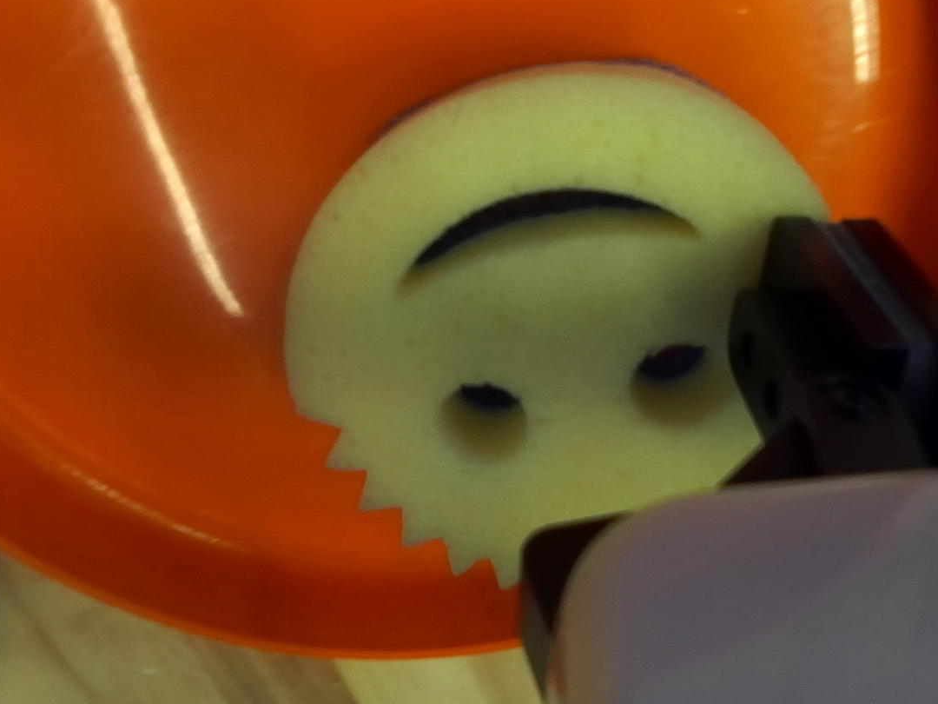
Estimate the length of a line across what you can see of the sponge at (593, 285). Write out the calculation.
True size ≈ 9.7 cm
Endpoints: (315, 418), (810, 182)
Size in pixels = √((810 − 315)² + (418 − 182)²) = 548 px
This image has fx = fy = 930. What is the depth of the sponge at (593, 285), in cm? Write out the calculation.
Depth = focal length × true size ÷ size in pixels = 930 × 9.7 ÷ 548 = 16.5 cm
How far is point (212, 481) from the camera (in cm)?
23.1
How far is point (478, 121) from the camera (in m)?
0.150
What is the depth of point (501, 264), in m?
0.161
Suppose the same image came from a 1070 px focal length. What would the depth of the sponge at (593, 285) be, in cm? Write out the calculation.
Depth = focal length × true size ÷ size in pixels = 1070 × 9.7 ÷ 548 = 18.9 cm
